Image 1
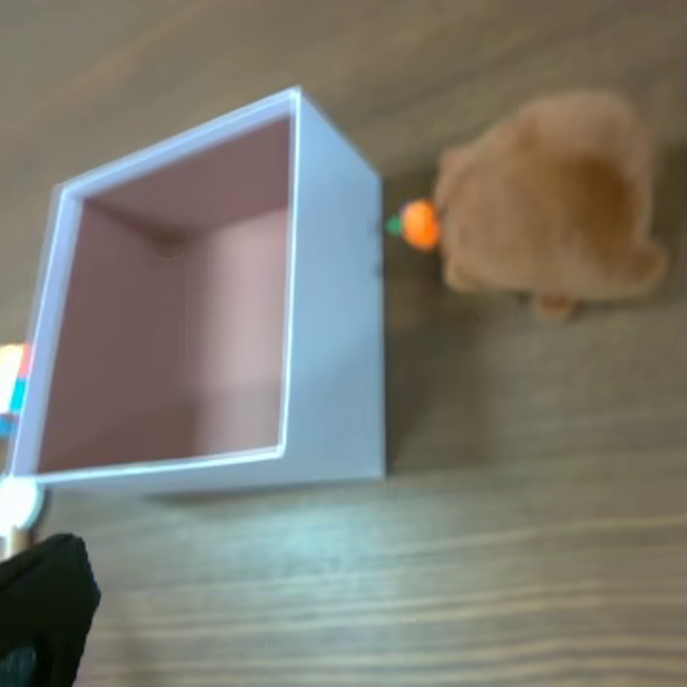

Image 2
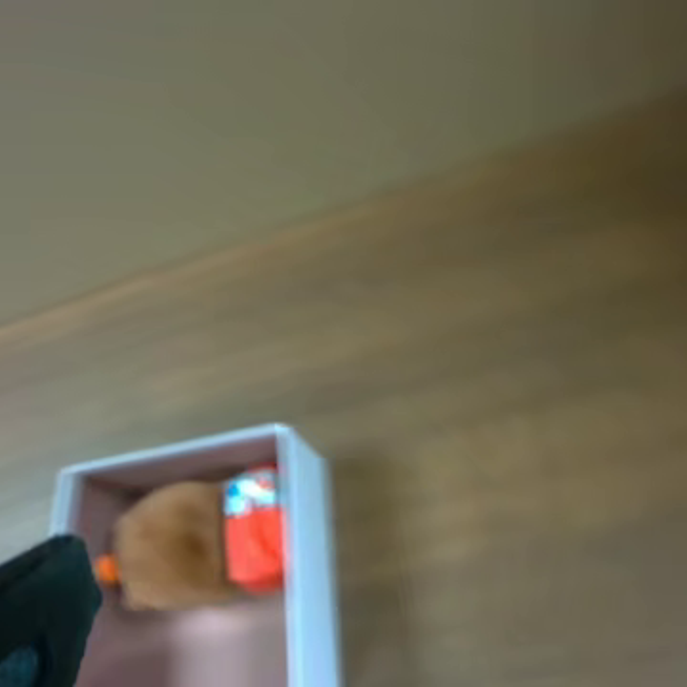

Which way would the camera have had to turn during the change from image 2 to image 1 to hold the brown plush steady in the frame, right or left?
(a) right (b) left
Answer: a
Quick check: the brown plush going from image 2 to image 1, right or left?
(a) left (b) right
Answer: b
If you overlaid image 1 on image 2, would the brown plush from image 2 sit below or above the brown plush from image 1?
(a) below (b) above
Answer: a
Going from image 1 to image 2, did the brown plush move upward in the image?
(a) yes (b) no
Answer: b
